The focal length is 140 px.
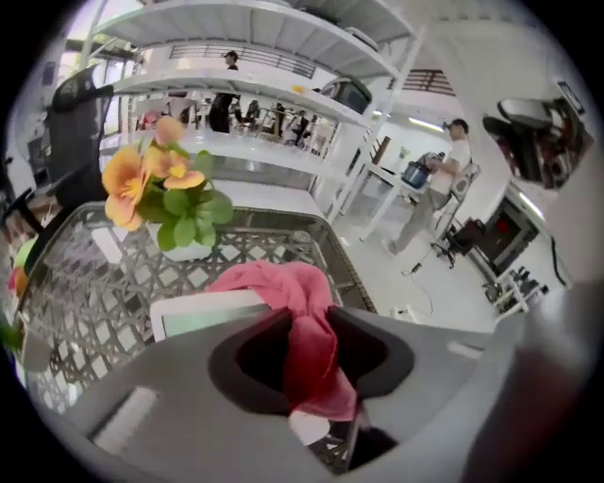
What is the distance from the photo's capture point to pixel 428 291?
134.9cm

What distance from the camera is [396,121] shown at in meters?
3.40

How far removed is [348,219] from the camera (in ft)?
6.26

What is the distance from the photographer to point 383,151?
3.23m

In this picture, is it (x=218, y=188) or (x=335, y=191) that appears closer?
(x=218, y=188)

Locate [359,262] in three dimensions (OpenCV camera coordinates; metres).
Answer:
(0.555, 0.240, 1.368)

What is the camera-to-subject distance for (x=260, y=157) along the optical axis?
0.74m

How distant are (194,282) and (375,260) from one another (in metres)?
1.62

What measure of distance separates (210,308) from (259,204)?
3.717 ft

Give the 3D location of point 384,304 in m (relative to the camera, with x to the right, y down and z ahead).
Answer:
(0.711, 0.579, 1.091)

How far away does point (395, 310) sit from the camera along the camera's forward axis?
1054 millimetres

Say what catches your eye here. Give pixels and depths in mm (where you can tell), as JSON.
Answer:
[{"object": "potted flower", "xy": [161, 190]}, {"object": "calculator", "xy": [199, 315], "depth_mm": 88}]

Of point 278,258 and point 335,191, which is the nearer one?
point 278,258

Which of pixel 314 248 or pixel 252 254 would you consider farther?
pixel 314 248

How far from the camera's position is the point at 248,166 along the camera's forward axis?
139.8 centimetres

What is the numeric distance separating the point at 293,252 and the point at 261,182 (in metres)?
1.46

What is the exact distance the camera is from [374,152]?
12.080ft

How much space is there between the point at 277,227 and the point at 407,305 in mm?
1529
